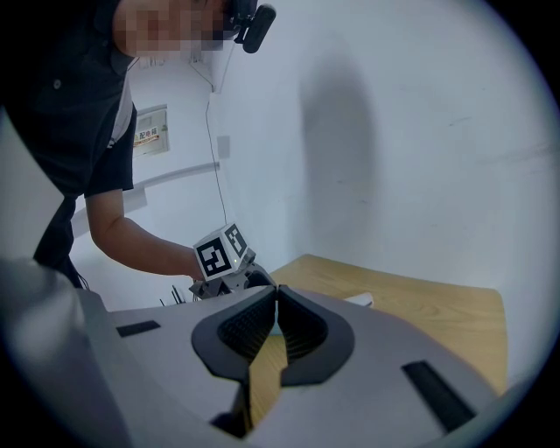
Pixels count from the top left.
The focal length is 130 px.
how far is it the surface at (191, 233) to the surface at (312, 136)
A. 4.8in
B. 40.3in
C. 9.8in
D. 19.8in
B.

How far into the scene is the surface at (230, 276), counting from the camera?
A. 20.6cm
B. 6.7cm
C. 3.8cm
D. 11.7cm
A.

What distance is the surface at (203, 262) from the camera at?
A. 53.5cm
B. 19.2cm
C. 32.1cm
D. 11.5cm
B.

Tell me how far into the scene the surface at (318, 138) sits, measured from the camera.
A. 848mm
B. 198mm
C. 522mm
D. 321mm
D.

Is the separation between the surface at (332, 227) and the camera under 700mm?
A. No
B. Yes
B.

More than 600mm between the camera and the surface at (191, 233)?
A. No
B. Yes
B.

